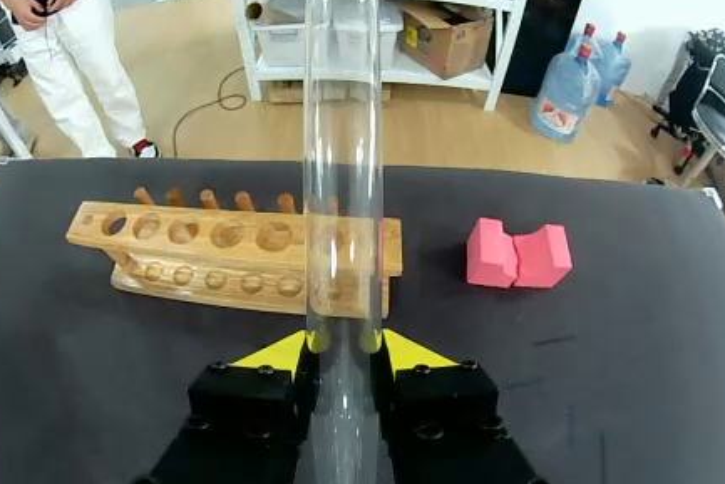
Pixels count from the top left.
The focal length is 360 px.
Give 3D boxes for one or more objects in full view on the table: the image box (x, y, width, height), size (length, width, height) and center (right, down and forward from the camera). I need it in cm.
- pink foam block: [467, 218, 50, 70]; [4.3, 4.2, 3.7]; [10.7, 1.3, 27.9] cm
- pink foam block: [512, 224, 61, 64]; [4.0, 4.0, 3.9]; [15.1, 1.8, 27.7] cm

